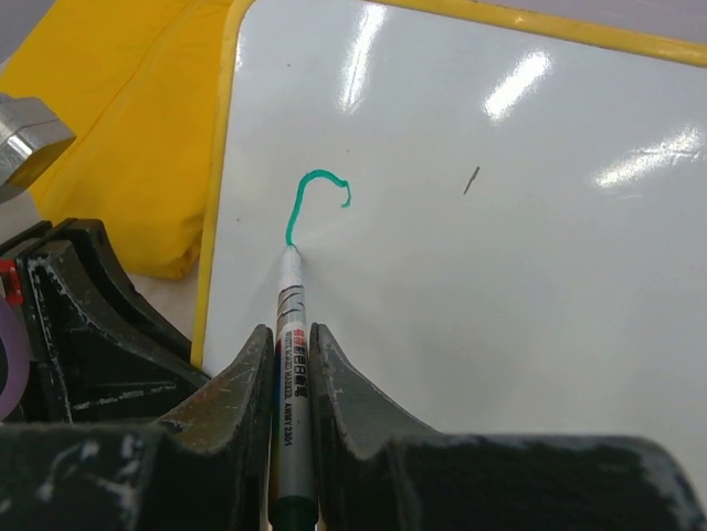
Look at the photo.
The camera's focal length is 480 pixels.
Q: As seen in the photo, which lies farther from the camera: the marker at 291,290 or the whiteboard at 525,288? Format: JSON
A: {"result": "whiteboard"}
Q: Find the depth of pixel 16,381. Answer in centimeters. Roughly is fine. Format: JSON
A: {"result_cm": 17}
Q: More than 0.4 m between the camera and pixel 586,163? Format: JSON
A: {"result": false}
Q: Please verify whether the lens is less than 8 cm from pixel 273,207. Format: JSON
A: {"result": false}
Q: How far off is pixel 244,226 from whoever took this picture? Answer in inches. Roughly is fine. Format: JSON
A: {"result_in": 8}
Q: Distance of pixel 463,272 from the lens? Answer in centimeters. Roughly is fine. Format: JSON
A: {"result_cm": 20}
